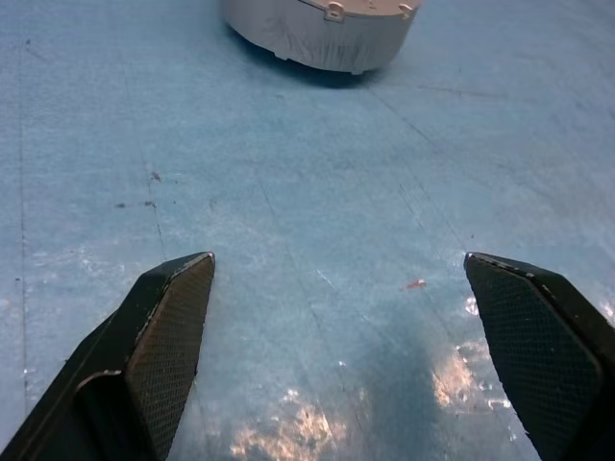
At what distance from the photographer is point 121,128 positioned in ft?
0.44

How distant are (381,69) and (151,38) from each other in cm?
11.4

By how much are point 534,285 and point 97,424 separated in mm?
81

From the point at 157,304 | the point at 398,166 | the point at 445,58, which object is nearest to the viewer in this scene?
the point at 157,304

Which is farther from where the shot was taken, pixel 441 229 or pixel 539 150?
pixel 539 150

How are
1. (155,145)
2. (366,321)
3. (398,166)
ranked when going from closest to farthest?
(366,321), (155,145), (398,166)

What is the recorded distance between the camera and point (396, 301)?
0.12 metres

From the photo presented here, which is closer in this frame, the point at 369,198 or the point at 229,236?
the point at 229,236

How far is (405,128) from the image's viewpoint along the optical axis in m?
0.17

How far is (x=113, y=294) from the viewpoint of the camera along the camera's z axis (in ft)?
0.33

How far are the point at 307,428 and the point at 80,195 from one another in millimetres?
94

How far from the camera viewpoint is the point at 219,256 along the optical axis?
0.371ft

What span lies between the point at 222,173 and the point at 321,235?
41 millimetres

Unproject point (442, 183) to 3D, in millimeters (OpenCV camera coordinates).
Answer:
(56, -20, 156)

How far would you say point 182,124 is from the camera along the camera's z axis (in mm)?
143

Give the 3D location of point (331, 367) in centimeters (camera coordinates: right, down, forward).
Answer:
(0.6, 3.6, 10.0)

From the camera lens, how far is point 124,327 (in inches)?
2.54

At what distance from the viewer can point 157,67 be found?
6.32 inches

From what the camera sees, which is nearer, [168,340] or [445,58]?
[168,340]

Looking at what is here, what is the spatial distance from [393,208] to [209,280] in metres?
0.07

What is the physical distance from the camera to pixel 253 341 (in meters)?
0.10

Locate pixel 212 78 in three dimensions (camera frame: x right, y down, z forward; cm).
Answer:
(-4.1, -6.7, 16.5)

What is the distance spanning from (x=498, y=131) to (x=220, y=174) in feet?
0.47
